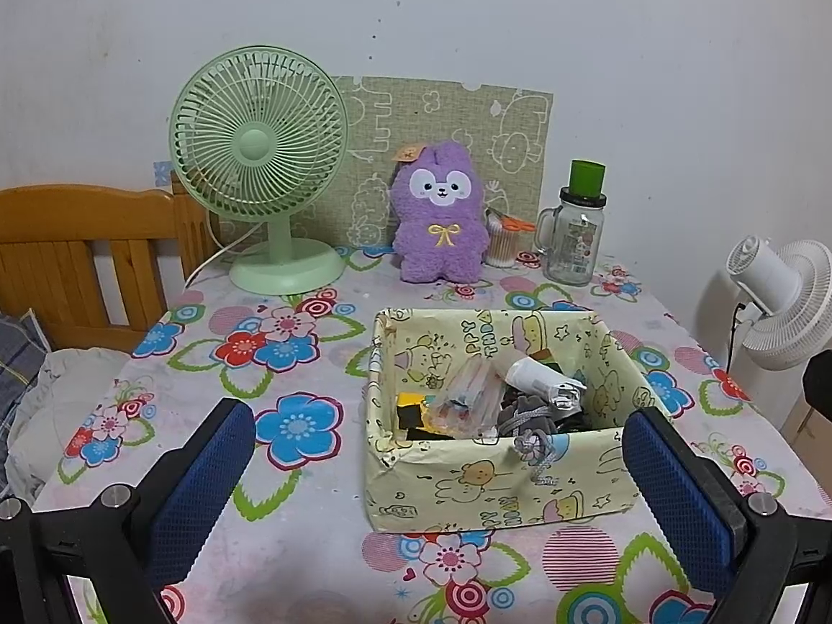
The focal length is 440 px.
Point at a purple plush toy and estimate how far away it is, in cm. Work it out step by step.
Pixel: (437, 214)
Opposite edges: (398, 217), (483, 211)
Size in pixels = √((483 − 398)² + (217 − 211)²) = 85 px
Physical size ≈ 12.5 cm
Depth = focal length × physical size ÷ size in pixels = 440 × 12.5 ÷ 85 = 64.7 cm
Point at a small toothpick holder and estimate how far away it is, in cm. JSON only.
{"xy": [504, 242], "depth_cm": 68.7}
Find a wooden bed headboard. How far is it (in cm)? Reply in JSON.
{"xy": [65, 249], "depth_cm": 64.9}
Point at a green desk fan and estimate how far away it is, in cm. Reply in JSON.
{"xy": [263, 163], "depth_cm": 46.0}
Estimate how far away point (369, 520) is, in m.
0.279
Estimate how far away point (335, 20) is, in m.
0.595
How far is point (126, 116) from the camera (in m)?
0.600
